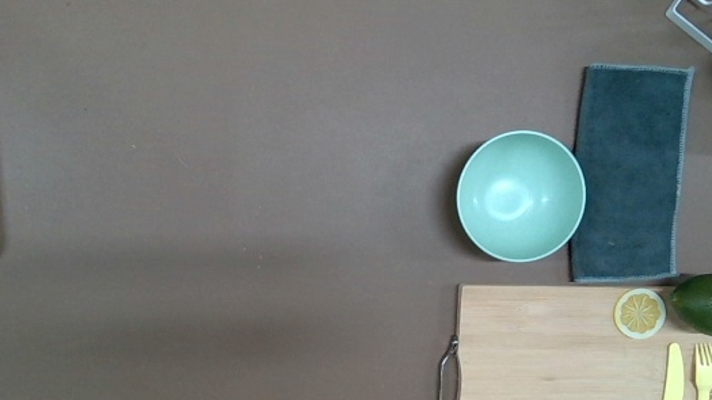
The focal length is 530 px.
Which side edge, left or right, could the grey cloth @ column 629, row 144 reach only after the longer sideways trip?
left

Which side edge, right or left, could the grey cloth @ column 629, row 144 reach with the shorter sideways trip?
right

